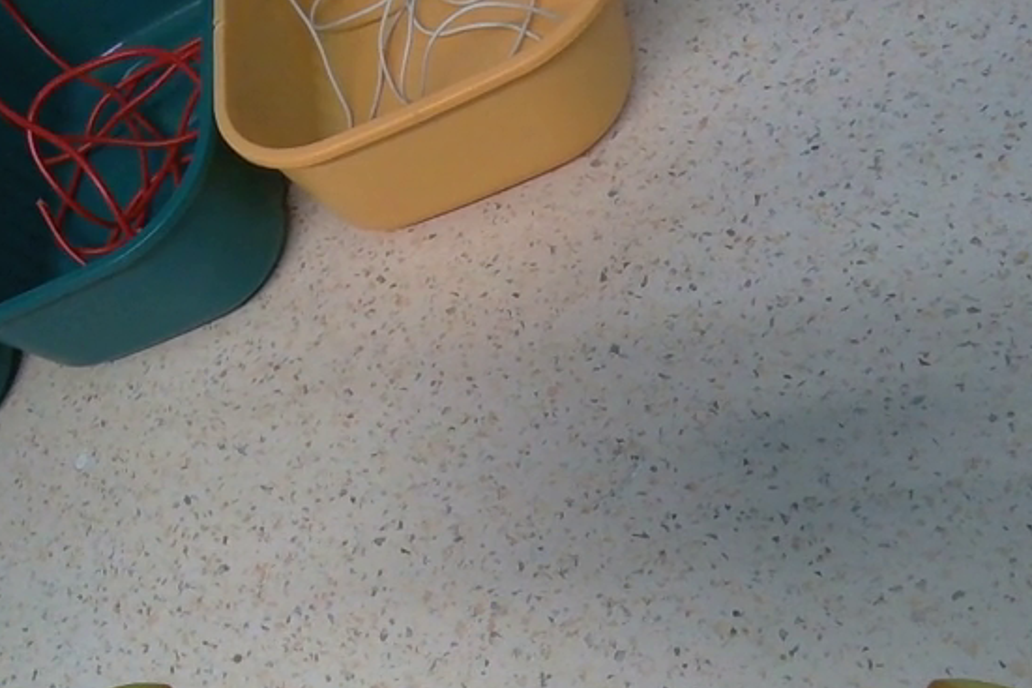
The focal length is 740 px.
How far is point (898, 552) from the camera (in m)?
0.210
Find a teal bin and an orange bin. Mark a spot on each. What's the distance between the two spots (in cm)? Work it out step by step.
Teal bin: pixel (206, 250), depth ≈ 29.1 cm
Orange bin: pixel (502, 115), depth ≈ 25.3 cm
Gap in the image plane ≈ 12.5 cm
Depth gap = 29.1 - 25.3 = 3.8 cm
Distance = √(gap in the image plane² + depth gap²) = √(12.5² + 3.8²) = 13.1 cm
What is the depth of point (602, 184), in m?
0.288
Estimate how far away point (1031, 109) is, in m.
0.239
